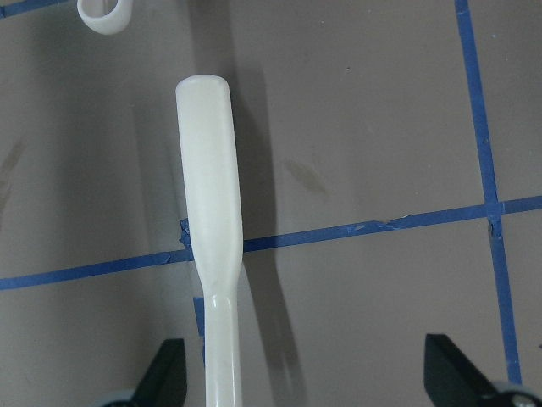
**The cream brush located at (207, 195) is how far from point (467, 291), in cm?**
21.1 centimeters

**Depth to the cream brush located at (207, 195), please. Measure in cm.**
26.8 centimeters

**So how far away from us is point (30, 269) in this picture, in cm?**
34.2 centimeters

